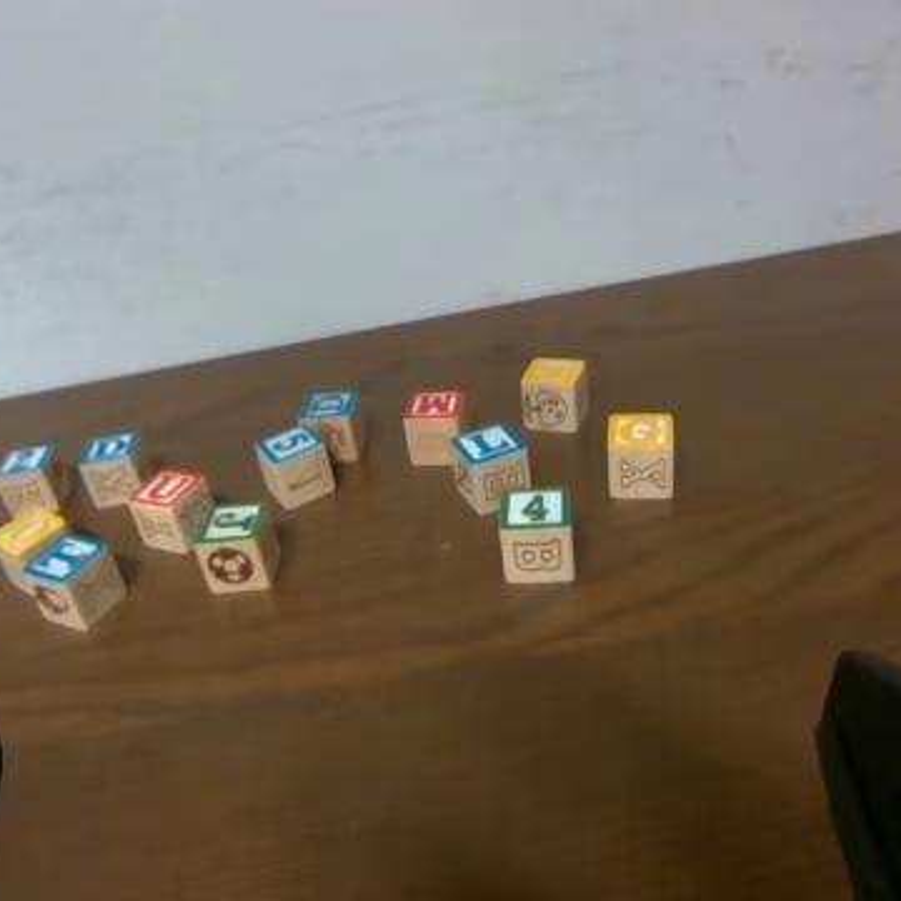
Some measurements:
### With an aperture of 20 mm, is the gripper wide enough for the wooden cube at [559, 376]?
No.

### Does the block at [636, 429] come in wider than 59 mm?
No.

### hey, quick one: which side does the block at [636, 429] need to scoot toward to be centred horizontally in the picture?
Left.

